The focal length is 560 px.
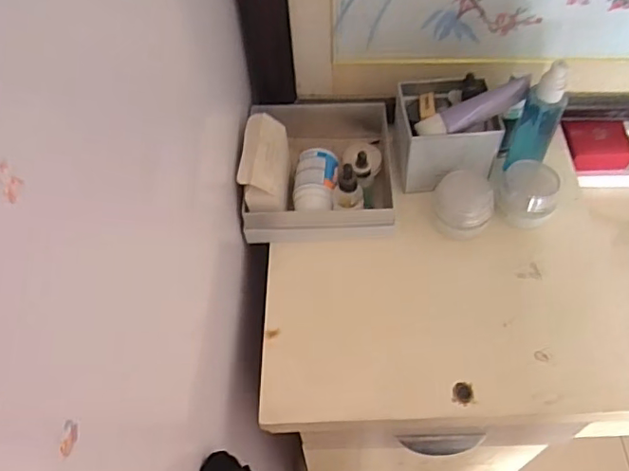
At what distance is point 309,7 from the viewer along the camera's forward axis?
1.974 feet

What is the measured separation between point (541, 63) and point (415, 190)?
20.9 centimetres

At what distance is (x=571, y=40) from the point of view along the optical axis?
2.023 feet

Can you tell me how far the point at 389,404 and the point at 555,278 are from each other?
23.0 centimetres

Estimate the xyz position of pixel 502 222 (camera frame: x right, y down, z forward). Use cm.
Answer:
(21.7, -1.5, 62.8)

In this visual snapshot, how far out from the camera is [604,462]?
1.17m

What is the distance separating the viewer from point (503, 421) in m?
0.53

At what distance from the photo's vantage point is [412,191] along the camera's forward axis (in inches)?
25.97

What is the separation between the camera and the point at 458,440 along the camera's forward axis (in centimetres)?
58.8

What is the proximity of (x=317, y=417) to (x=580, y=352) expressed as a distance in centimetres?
27.0

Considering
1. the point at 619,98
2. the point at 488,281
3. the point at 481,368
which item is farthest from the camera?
the point at 619,98

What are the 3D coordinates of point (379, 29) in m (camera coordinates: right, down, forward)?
(0.074, -0.233, 0.626)

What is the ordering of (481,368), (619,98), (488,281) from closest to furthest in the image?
1. (481,368)
2. (488,281)
3. (619,98)

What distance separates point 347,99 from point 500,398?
0.39 m

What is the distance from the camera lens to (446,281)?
0.61m

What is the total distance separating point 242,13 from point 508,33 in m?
0.30

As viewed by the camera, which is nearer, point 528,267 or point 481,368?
point 481,368

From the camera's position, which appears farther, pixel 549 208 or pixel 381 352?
pixel 549 208

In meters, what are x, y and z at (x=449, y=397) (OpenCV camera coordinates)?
(0.131, 0.157, 0.532)

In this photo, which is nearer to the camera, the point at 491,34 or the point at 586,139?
the point at 491,34

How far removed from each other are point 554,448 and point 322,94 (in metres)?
0.97

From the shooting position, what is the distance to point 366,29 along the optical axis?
24.63 inches

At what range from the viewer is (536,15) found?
60.0cm
